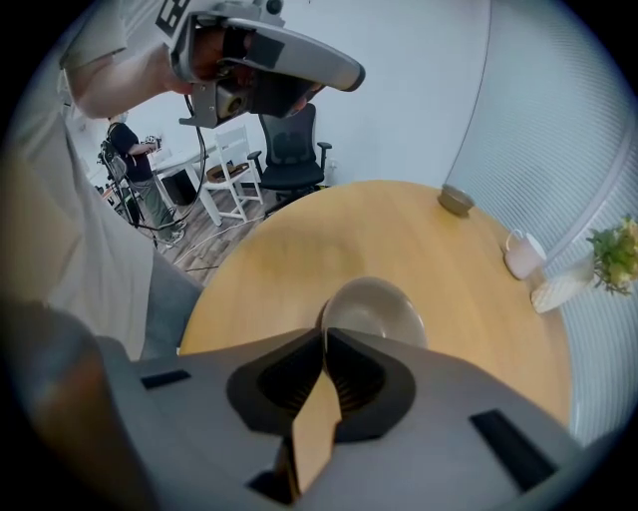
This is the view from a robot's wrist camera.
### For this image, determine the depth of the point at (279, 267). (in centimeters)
Close to 23.4 centimeters.

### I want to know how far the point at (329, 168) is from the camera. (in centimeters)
Its depth is about 149.7 centimeters.

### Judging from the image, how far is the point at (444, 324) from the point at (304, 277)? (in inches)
Around 9.1 inches.

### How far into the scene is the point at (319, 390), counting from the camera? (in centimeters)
That's 13.7 centimeters.

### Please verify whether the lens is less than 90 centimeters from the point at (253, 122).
No.

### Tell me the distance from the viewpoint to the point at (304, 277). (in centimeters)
22.6 centimeters from the camera.

